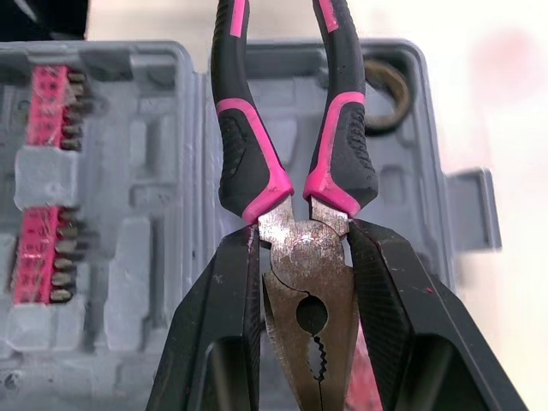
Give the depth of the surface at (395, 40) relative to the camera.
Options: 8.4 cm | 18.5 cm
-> 18.5 cm
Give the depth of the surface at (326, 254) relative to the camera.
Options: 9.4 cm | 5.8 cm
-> 9.4 cm
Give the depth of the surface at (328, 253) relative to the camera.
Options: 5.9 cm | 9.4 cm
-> 9.4 cm
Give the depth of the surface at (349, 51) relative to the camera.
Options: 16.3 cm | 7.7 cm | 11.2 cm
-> 11.2 cm
